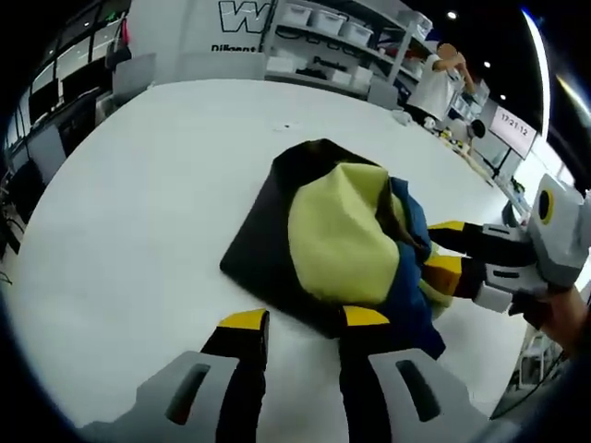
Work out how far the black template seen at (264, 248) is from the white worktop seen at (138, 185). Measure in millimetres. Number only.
174
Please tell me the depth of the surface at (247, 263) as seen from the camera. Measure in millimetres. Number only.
131
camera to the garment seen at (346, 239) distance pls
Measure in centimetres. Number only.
11.3
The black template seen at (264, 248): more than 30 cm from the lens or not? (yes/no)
No.
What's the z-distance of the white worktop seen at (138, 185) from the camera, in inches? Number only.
6.5
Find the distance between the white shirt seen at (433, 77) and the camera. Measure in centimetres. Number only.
89.7
